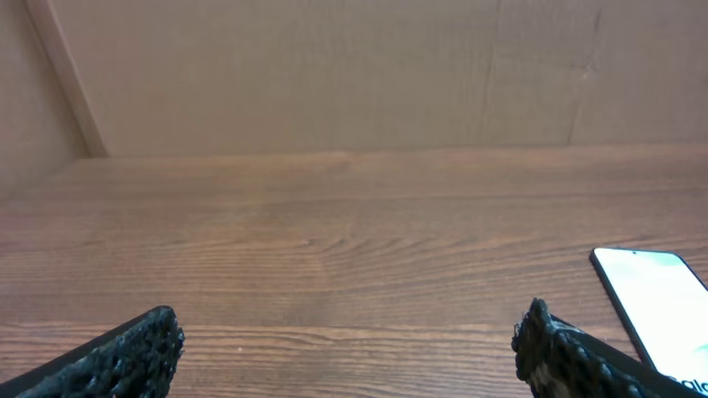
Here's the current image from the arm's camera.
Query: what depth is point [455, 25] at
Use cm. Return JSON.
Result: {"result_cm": 52.5}
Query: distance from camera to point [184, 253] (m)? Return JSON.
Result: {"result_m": 0.400}
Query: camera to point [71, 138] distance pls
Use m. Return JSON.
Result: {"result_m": 0.653}
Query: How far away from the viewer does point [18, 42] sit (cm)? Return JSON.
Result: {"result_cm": 56.1}
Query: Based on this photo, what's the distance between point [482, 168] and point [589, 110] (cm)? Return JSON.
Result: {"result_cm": 21.0}
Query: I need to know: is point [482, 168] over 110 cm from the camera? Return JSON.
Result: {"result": false}
